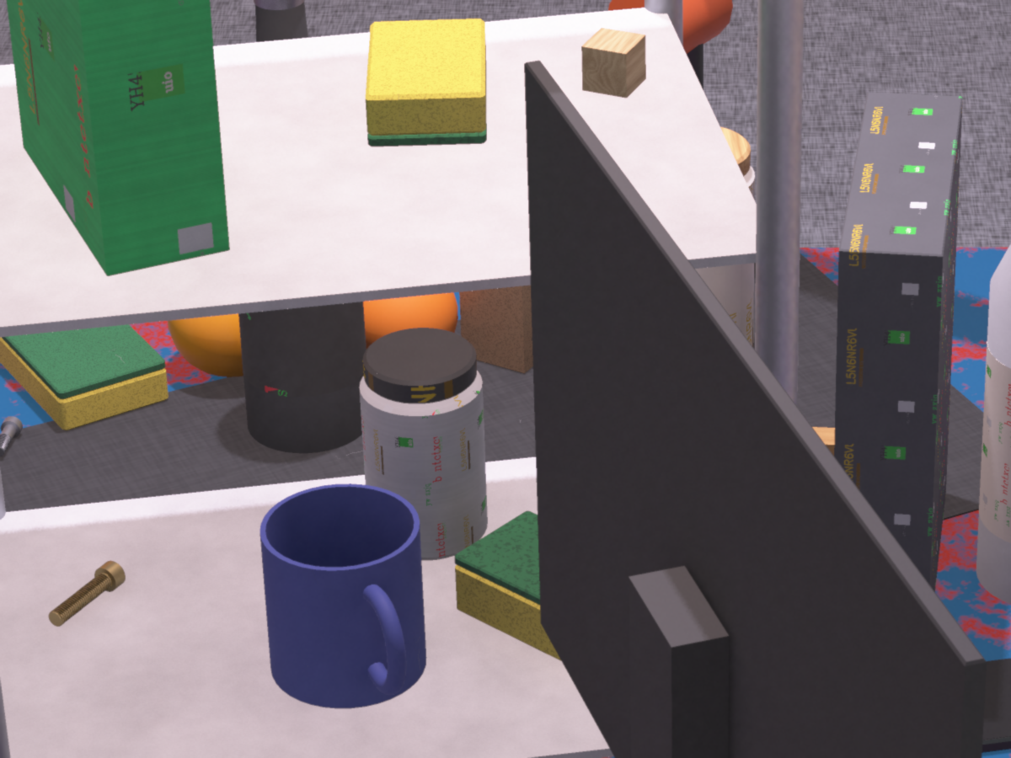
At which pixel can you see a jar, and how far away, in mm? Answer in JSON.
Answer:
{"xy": [427, 433], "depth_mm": 1894}

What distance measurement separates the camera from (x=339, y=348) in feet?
6.668

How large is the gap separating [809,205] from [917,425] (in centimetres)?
213.8

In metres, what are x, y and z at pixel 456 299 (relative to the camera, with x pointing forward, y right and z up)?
(2.224, -0.032, 0.052)

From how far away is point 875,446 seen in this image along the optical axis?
1.774 meters

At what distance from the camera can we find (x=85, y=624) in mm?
1898

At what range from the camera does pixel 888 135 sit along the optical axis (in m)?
1.829

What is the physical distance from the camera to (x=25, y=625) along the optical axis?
6.232 ft

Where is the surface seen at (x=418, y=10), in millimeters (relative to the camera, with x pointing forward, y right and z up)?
(4387, -113, 478)

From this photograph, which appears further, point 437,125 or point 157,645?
point 157,645

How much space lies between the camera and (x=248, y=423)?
2079 mm

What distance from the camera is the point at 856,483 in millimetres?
1787

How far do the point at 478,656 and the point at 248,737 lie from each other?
0.460 feet

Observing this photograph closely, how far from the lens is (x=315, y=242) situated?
5.477ft

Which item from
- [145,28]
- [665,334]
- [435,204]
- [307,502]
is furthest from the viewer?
[307,502]

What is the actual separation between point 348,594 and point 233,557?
0.603 feet

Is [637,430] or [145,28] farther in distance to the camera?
[145,28]

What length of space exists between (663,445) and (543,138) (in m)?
0.180
